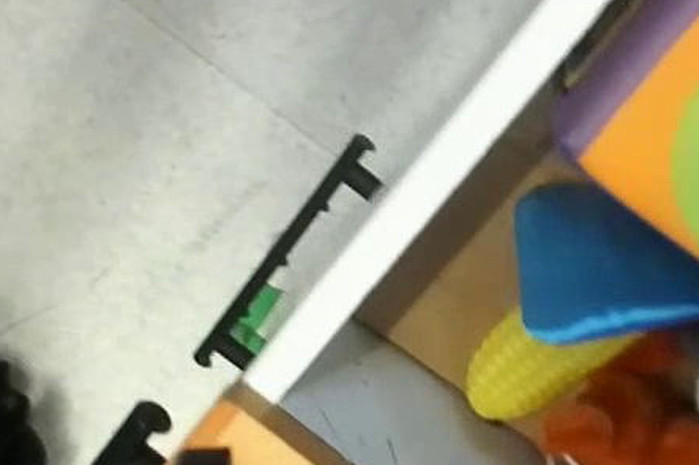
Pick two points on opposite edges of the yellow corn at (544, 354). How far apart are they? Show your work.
True size ≈ 3.5 cm
Edge pixels: (509, 309), (573, 391)
Apparent size = √((573 − 509)² + (391 − 309)²) = 104 px
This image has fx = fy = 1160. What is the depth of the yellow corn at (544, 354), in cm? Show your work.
Depth = focal length × true size ÷ apparent size = 1160 × 3.5 ÷ 104 = 39.0 cm
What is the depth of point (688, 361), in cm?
35.2
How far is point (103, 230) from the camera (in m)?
0.975
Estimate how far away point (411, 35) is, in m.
0.838
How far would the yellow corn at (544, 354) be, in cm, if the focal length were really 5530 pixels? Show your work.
Depth = focal length × true size ÷ apparent size = 5530 × 3.5 ÷ 104 = 186.1 cm
